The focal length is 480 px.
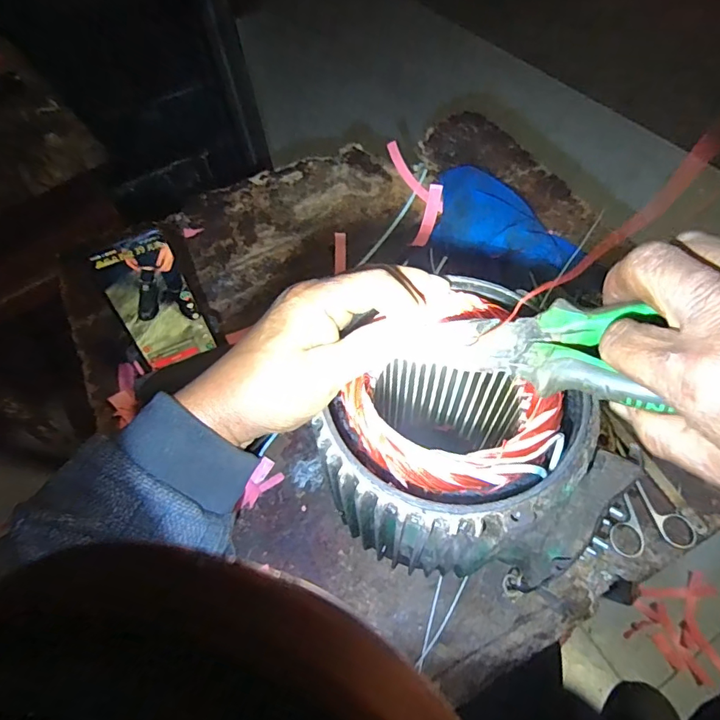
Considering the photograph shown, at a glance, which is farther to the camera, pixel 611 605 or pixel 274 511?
pixel 611 605

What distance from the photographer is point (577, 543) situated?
30.4 cm

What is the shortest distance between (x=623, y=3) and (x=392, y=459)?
2655 mm

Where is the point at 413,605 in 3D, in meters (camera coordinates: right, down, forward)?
(0.050, 0.228, 0.448)

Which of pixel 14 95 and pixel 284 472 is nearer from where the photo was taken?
pixel 284 472

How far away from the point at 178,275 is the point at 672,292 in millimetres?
426

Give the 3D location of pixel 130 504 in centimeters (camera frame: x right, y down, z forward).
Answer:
(-11.7, 7.4, 24.6)

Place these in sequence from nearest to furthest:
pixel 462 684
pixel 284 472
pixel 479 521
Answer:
pixel 479 521
pixel 462 684
pixel 284 472

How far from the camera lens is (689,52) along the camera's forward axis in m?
2.05

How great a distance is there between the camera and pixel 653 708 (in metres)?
0.85

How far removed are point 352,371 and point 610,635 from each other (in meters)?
0.97

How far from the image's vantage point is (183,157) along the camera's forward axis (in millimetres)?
1146

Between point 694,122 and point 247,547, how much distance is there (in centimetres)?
263.2

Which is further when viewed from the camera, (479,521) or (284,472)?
(284,472)

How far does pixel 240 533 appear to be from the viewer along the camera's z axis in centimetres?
48.8

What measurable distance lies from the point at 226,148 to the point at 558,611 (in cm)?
119.5

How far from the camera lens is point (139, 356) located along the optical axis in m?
0.52

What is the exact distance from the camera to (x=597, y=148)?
1.72 meters

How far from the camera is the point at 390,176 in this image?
769mm

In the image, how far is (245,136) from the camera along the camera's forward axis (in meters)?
1.17

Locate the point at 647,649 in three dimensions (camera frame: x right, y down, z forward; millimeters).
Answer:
(541, 545, 908)

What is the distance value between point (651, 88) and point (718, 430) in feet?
8.76

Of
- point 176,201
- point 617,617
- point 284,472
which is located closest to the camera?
point 284,472
